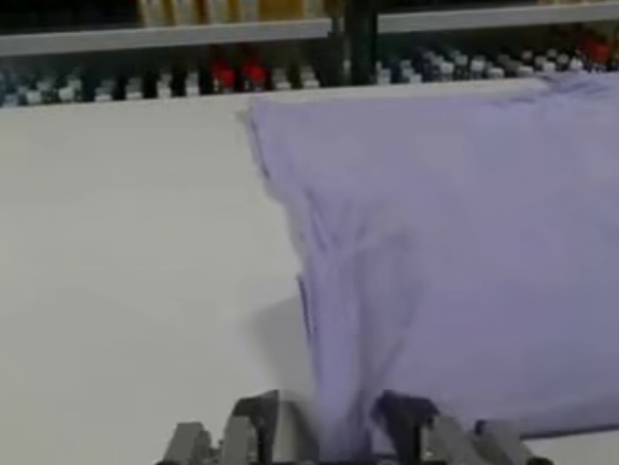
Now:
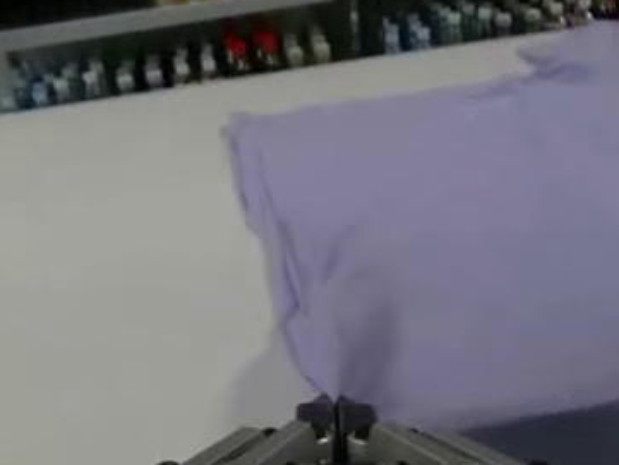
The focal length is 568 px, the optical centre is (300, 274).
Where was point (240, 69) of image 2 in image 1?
[228, 93]
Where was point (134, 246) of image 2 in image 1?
[67, 270]
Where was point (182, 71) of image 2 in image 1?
[165, 93]
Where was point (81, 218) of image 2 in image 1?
[9, 232]
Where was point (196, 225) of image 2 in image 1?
[148, 251]
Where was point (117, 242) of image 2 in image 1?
[47, 265]
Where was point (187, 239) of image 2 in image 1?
[135, 267]
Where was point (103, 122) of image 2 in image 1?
[59, 128]
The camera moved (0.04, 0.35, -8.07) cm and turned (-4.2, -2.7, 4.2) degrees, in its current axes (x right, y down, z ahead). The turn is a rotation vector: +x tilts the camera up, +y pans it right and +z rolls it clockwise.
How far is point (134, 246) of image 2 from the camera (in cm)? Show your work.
Same point in image 1: (67, 270)
Lens distortion: small
Without the rotation = (67, 270) rotated by (4.2, 2.7, -4.2) degrees = (96, 245)
Parallax in x = 96 - 134 = -38 px
Pixels from centre = 96 - 300 = -204 px
Depth = (focal length · move right - pixels from centre · move ahead) / parallax = (568 · 0.04 - (-204) · (-8.07)) / (-38) = (22.72 - 1646.28) / (-38) = -1623.56 / (-38) = 42.7 cm
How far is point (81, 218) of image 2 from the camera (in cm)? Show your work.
Same point in image 1: (9, 232)
Lens distortion: small
Without the rotation = (9, 232) rotated by (4.2, 2.7, -4.2) degrees = (36, 212)
Parallax in x = 36 - 81 = -45 px
Pixels from centre = 36 - 300 = -264 px
Depth = (focal length · move right - pixels from centre · move ahead) / parallax = (568 · 0.04 - (-264) · (-8.07)) / (-45) = (22.72 - 2130.48) / (-45) = -2107.76 / (-45) = 46.8 cm
